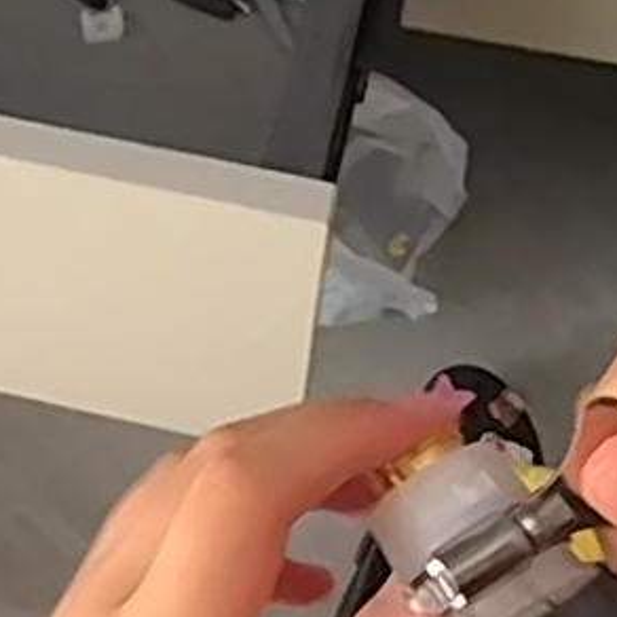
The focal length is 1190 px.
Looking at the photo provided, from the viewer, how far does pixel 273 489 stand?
0.649 ft

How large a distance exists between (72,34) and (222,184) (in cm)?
29.2

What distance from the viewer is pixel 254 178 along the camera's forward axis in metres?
0.420

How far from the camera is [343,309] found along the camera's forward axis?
2.843ft

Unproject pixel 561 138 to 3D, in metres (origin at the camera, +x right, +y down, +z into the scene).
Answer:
(0.198, -0.133, 0.965)

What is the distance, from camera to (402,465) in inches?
8.90

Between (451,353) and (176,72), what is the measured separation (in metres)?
0.326

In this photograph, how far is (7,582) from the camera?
0.781 m

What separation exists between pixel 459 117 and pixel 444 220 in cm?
10.6

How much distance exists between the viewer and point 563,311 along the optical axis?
92.0 cm

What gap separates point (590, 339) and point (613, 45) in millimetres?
262

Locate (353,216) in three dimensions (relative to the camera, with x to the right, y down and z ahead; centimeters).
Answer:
(3.3, -6.8, 90.3)

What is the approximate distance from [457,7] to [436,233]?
23.6 centimetres

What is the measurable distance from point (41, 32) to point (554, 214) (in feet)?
1.528

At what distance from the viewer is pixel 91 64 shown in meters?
0.661

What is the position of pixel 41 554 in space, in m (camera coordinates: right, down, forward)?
(-0.182, 0.168, 0.792)

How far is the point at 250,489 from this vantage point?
0.644 feet

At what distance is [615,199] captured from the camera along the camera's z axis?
971mm
